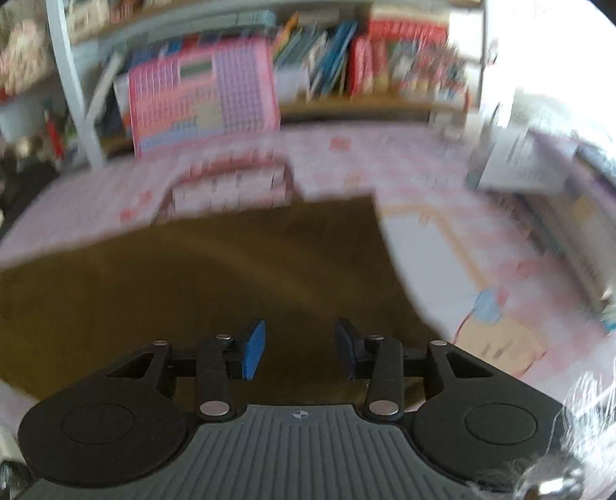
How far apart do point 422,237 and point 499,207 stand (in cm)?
15.3

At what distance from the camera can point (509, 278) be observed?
0.23m

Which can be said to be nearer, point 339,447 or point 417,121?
point 339,447

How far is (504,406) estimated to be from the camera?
48mm

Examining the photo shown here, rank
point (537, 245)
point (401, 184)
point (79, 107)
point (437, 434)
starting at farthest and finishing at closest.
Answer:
1. point (79, 107)
2. point (401, 184)
3. point (537, 245)
4. point (437, 434)

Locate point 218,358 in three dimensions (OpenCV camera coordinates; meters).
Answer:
(-0.023, 0.029, 0.078)

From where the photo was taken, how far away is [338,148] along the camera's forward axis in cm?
46.1

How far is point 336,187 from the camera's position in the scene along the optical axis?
36.8cm

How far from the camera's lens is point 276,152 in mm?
464

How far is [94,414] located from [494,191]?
46.3 centimetres

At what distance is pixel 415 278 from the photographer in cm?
24.9

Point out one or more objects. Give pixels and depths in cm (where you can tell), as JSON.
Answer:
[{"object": "small pink box", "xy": [230, 184], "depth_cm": 39.7}, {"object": "white frame post", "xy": [72, 85]}, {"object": "pink keyboard-like toy", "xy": [200, 92], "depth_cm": 49.5}, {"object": "olive-brown garment", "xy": [200, 277]}, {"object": "pink patterned table cover", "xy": [404, 161], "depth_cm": 41.6}]

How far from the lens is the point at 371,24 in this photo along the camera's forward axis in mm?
472

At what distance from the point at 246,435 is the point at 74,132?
864mm

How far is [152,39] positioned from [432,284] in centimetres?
68.9

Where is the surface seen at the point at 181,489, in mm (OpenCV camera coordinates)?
(-19, 38, 33)

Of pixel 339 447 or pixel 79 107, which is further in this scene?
pixel 79 107

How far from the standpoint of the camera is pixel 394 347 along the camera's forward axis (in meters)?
0.09
